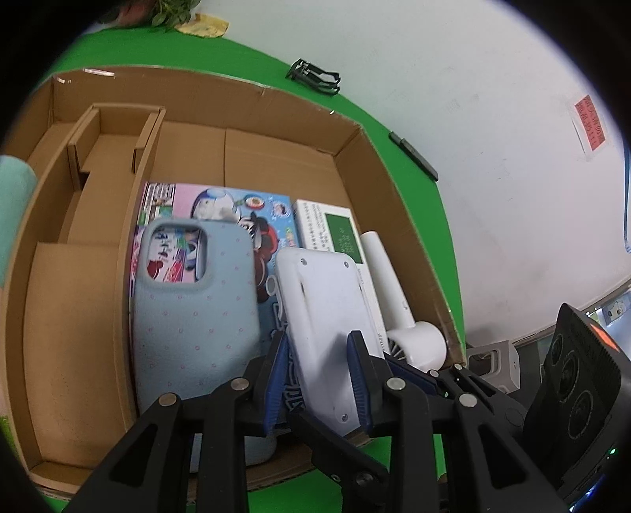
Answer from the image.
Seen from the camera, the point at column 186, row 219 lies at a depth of 0.142 m.
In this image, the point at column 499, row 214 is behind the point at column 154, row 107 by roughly 0.650 m.
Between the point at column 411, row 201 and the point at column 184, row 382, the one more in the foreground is the point at column 184, row 382.
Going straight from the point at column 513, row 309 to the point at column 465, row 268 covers 0.630 m.
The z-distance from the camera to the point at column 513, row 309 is 1.207 m.
